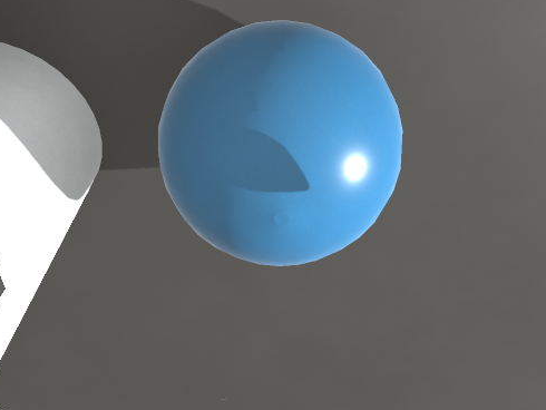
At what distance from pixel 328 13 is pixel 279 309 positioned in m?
0.133

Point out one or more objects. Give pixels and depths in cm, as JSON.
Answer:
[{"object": "ball", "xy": [280, 143], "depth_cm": 10.9}]

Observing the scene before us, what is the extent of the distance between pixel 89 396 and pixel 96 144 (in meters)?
0.161

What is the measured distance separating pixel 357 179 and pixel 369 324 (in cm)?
13.9

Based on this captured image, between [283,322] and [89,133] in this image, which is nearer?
[89,133]

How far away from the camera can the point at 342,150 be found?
112 millimetres

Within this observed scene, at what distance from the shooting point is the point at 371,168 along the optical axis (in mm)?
118

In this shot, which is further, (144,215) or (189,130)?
(144,215)

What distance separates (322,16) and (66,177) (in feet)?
0.300

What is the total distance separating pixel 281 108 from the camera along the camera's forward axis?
109mm

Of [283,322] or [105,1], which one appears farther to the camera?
[283,322]

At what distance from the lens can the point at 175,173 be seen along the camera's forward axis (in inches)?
4.85

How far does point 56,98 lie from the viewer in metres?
0.156

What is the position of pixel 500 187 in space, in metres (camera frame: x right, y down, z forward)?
(0.086, -0.007, 0.192)

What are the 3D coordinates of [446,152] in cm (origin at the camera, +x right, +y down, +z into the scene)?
(6.3, -1.9, 18.3)

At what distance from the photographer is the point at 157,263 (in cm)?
21.5

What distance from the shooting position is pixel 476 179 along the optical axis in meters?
0.190

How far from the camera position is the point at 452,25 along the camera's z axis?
15.6cm
